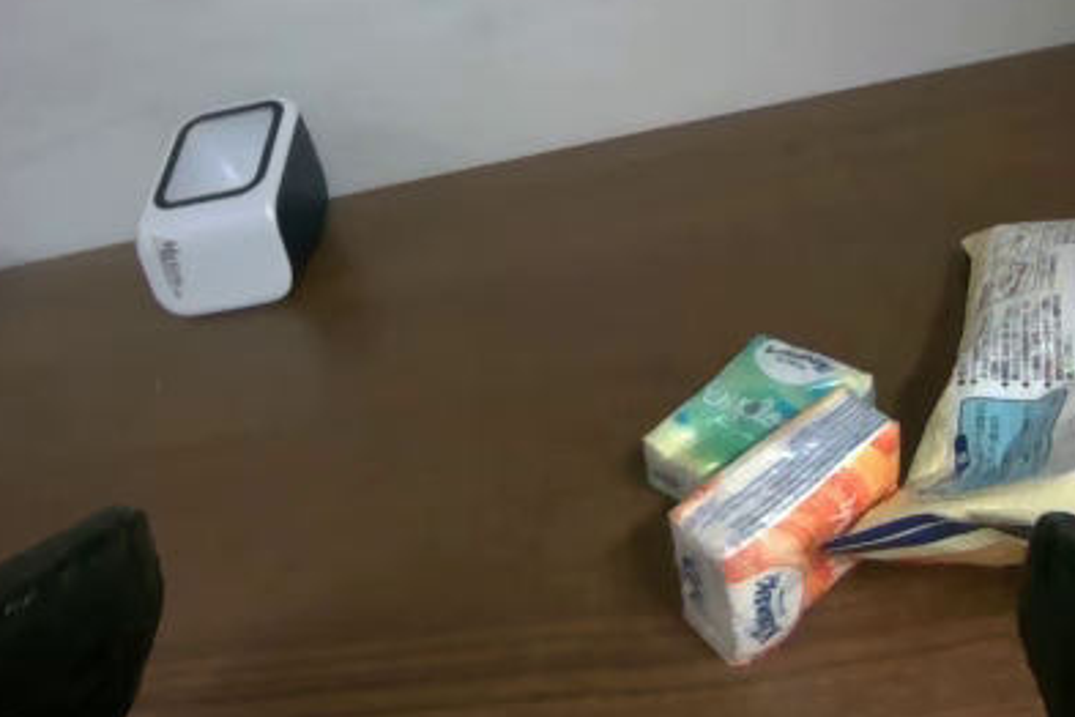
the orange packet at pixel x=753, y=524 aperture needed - 4cm
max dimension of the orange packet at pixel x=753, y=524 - 8cm
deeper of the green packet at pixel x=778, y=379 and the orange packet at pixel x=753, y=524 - the green packet
